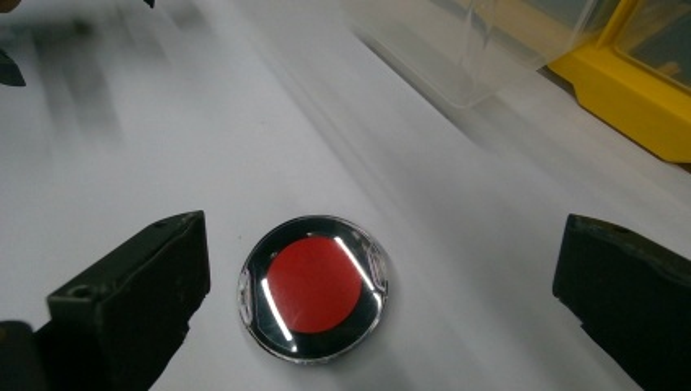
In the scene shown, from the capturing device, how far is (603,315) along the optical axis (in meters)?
0.08

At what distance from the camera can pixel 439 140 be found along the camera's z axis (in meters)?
0.18

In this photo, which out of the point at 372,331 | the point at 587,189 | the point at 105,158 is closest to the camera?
the point at 372,331

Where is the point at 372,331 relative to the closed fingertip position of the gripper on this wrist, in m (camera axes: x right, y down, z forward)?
(0.002, 0.043, 0.023)

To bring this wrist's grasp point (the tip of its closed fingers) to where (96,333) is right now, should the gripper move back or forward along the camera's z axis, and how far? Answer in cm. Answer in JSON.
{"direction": "back", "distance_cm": 5.8}

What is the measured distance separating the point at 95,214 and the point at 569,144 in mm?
246

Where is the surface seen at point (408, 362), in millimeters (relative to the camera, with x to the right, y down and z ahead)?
(24, 63, 133)

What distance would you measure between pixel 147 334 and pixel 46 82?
0.885 feet

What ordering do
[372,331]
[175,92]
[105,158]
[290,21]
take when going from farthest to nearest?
[290,21] > [175,92] > [105,158] > [372,331]

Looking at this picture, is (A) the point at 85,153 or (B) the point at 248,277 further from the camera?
(A) the point at 85,153

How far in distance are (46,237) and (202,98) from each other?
0.367 feet

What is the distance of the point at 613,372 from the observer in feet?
0.41

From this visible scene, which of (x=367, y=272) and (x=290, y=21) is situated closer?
(x=367, y=272)

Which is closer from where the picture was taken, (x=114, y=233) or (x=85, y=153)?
(x=114, y=233)

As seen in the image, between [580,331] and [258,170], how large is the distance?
0.16m

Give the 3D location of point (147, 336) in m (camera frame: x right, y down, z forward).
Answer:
(-0.036, 0.025, 0.064)

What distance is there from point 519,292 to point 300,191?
0.352 feet

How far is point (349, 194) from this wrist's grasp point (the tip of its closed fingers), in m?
0.06

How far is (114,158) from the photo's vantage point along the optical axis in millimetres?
202

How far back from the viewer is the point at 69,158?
0.20m

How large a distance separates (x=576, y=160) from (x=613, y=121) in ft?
0.10

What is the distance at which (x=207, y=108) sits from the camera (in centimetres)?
21.6

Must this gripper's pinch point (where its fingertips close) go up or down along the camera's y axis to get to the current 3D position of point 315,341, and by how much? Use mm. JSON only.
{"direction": "down", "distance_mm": 46}

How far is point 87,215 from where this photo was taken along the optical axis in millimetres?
183

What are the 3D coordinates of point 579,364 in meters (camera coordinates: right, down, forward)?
(0.086, 0.061, 0.128)

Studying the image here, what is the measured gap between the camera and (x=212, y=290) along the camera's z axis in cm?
15.4

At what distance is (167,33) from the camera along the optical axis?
0.26 meters
